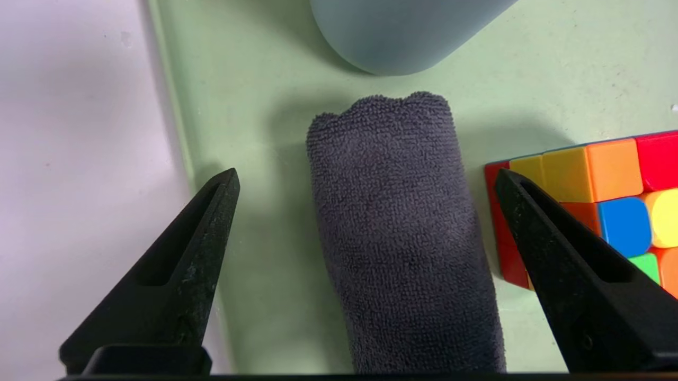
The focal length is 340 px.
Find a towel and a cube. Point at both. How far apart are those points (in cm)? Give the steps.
Towel: pixel (397, 238), depth ≈ 10.2 cm
Cube: pixel (610, 206), depth ≈ 10.7 cm
Gap across the image ≈ 6.9 cm
Depth gap = 10.7 - 10.2 = 0.5 cm
Total distance = sqrt(gap across the image^2 + depth gap^2) = sqrt(6.9^2 + 0.5^2) = 6.9 cm
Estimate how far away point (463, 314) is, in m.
0.103
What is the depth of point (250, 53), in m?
0.144
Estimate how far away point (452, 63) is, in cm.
15.9
